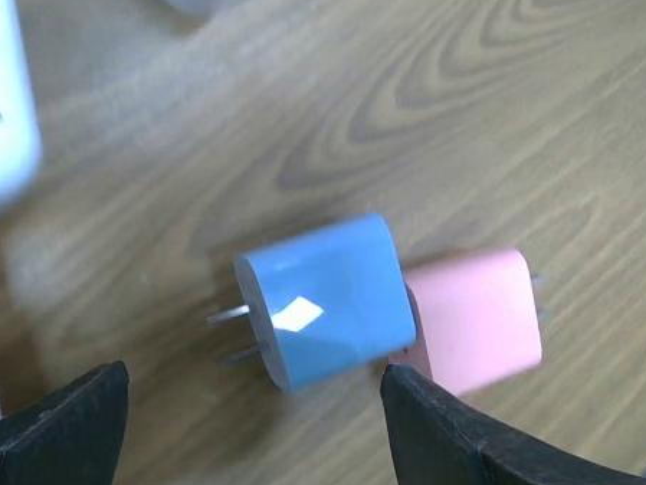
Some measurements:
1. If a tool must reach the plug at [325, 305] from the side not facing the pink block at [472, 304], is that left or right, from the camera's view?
left
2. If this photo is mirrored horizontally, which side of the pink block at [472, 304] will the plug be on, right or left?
right
